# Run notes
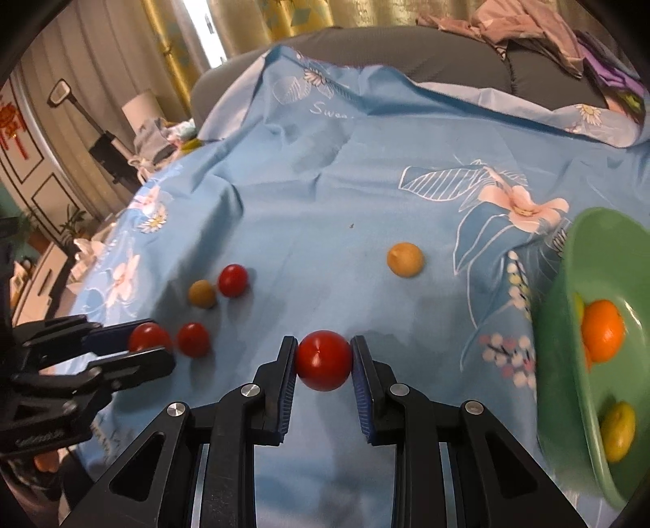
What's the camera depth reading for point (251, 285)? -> Somewhere near 215 mm.
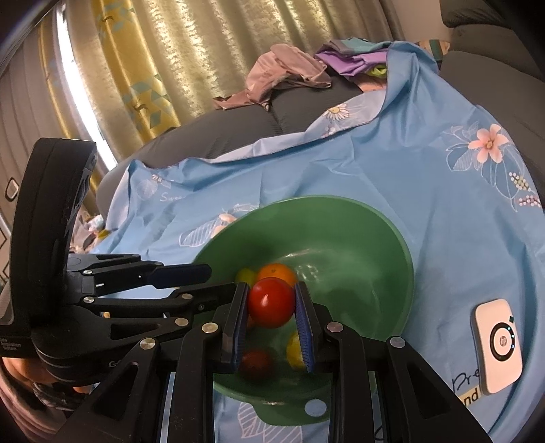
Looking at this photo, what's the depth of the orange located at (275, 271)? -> Roughly 212 mm.
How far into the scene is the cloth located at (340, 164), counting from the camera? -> Depth: 405 mm.
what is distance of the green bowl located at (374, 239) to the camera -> 180 mm, roughly.
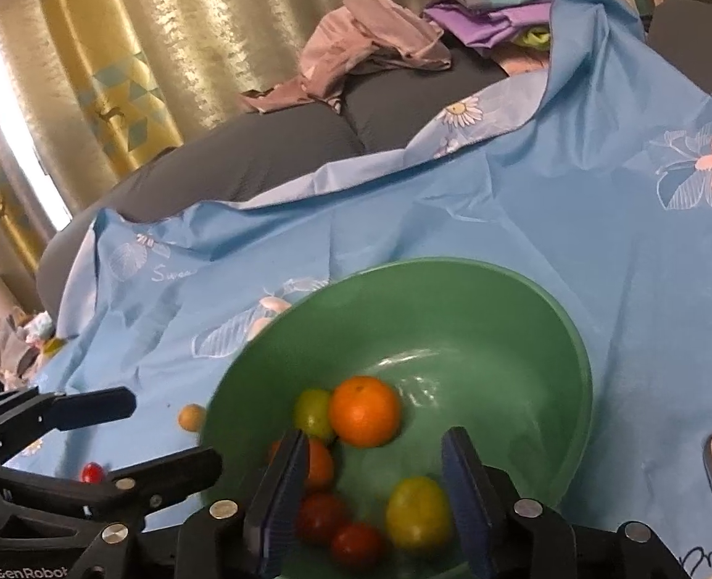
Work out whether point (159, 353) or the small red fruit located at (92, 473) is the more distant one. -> Farther: point (159, 353)
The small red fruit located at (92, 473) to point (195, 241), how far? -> Around 395 mm, point to point.
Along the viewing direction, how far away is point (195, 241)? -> About 583 mm from the camera.
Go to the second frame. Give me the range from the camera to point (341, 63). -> Roughly 417 mm.
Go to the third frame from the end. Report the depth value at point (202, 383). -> It's about 168 mm away.
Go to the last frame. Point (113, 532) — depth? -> Point (113, 532) sits about 59 mm away.
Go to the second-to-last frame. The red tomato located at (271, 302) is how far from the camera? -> The camera is 101 mm from the red tomato located at (271, 302).
